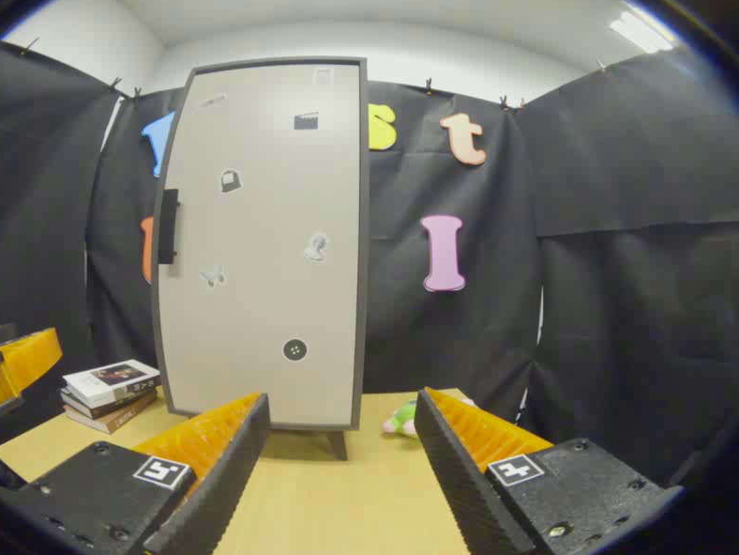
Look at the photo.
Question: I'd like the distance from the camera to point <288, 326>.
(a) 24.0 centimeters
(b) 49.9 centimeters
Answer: (b)

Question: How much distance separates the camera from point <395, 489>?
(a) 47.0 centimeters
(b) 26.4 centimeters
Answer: (a)

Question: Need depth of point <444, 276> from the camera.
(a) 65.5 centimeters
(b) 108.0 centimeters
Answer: (b)

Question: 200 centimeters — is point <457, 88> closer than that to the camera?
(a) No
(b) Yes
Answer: (b)

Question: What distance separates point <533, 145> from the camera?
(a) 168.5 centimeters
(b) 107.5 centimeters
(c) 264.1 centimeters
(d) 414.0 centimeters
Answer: (b)

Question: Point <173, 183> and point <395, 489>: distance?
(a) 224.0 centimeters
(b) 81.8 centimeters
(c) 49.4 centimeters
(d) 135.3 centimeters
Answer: (b)

